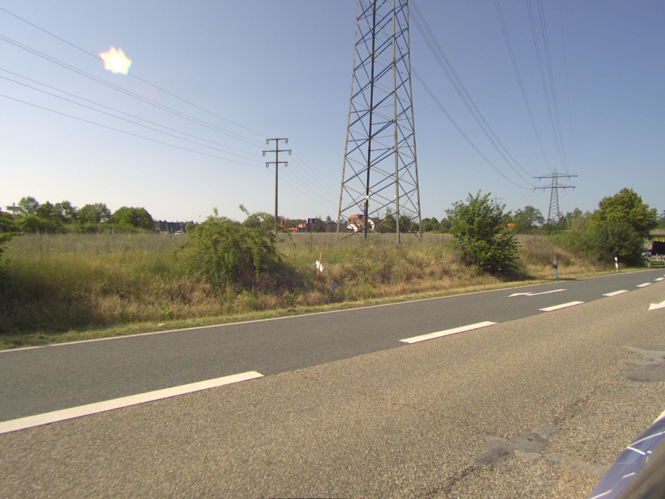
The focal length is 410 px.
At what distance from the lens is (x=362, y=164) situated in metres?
38.8

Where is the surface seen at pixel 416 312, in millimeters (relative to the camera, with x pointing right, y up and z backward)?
(2048, -1497, -10279)

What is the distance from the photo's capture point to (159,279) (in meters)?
11.2

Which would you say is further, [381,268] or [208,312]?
[381,268]

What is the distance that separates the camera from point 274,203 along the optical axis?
69395 millimetres

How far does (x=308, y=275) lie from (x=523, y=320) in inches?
272

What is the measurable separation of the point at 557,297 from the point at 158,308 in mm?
12300

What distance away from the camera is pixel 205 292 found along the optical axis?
11.5 meters

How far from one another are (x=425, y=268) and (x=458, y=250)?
4.09 metres

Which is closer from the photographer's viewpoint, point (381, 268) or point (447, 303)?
point (447, 303)

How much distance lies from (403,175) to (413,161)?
14.6 ft

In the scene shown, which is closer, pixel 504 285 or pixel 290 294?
pixel 290 294

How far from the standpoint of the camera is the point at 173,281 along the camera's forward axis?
11.3 m

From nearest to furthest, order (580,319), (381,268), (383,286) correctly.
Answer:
(580,319), (383,286), (381,268)

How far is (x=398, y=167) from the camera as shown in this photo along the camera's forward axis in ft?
122

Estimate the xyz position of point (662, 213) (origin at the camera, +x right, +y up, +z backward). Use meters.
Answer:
(36.57, 3.82, -48.00)

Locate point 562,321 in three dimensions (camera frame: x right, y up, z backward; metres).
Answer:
(4.96, -1.50, -9.25)

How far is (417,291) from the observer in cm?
1683

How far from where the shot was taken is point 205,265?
41.1 feet

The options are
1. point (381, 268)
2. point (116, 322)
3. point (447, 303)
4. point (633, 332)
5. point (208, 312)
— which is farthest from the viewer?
point (381, 268)

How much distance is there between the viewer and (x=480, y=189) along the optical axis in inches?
958

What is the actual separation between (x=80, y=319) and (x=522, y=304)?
11354 mm

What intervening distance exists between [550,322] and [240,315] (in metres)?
6.95
